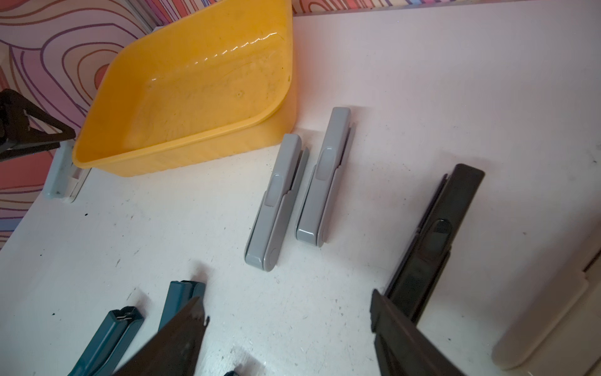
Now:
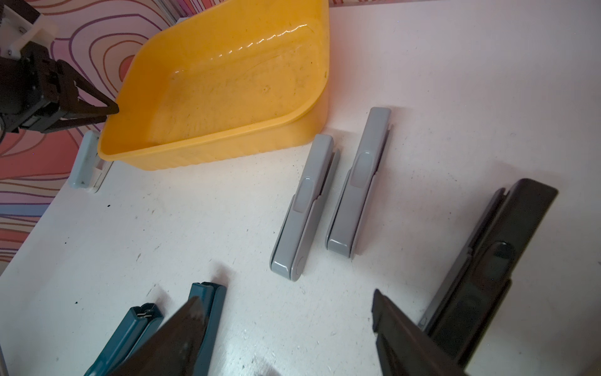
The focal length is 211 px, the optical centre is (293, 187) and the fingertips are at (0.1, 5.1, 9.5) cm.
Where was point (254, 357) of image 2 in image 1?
[232, 347]
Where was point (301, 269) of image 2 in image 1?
[275, 260]
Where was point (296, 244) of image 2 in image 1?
[268, 236]
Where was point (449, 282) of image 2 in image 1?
[401, 259]
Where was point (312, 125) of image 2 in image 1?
[282, 125]
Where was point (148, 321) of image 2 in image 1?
[128, 323]
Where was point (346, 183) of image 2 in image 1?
[312, 177]
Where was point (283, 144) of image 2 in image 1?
[256, 145]
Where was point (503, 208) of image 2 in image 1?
[443, 190]
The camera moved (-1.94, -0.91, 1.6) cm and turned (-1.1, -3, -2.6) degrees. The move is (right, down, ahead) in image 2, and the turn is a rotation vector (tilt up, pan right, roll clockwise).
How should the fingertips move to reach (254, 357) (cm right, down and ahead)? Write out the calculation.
In image 1: (232, 347)
Lens distortion: small
With the camera's turn undone = (232, 347) rotated by (1.1, 3, 2.6) degrees = (238, 336)
Parallax in y = 336 - 357 = -21 px
Pixels from centre = 336 - 187 = 149 px
Depth = (focal length * move down - pixels from centre * move ahead) / parallax = (211 * (-0.91) - 149 * 1.6) / (-21) = (-192.01 - 238.4) / (-21) = -430.41 / (-21) = 20.5 cm
Right of the camera: about -3.8 cm
Down from the camera: about 15.4 cm
Offset = (right, down, depth) - fingertips = (-3.8, 15.4, 20.5) - (0.1, 5.1, 9.5) = (-3.9, 10.3, 11.0) cm
Between the fingers? no
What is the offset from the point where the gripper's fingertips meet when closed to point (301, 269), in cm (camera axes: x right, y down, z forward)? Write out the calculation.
In image 1: (275, 260)
Lens distortion: small
With the camera's turn undone = (275, 260) rotated by (1.1, 3, 2.6) degrees = (283, 255)
Parallax in x = 283 - 301 = -18 px
Pixels from centre = 283 - 293 = -10 px
Depth = (focal length * move right - pixels from centre * move ahead) / parallax = (211 * (-1.94) - (-10) * 1.6) / (-18) = (-409.34 - (-16)) / (-18) = -393.34 / (-18) = 21.9 cm
Right of the camera: about 0.9 cm
Down from the camera: about 7.8 cm
Offset = (right, down, depth) - fingertips = (0.9, 7.8, 21.9) - (0.1, 5.1, 9.5) = (0.8, 2.7, 12.4) cm
Between the fingers? no
